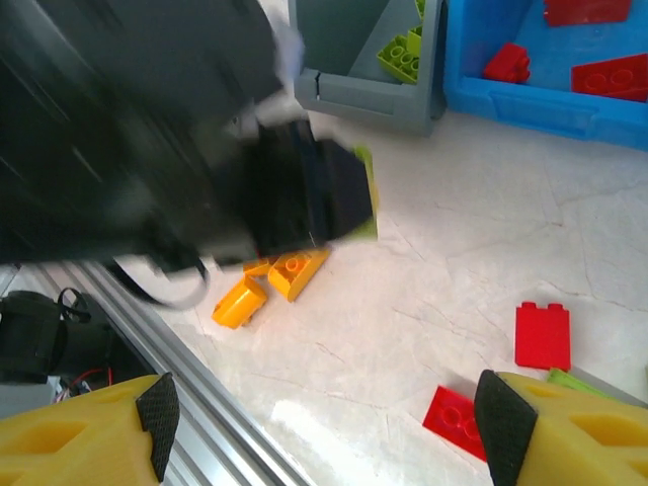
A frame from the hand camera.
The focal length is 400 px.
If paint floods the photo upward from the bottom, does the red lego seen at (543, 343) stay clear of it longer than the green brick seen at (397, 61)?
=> No.
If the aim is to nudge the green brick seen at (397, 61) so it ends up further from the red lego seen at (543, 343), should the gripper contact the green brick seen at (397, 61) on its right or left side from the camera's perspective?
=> Right.
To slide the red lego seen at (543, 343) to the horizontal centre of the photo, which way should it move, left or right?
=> Left.
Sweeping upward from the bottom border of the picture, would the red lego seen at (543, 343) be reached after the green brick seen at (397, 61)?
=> No.
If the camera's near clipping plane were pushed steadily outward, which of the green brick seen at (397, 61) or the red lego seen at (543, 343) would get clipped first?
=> The red lego.
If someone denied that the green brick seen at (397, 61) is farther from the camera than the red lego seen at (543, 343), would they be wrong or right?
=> Wrong.
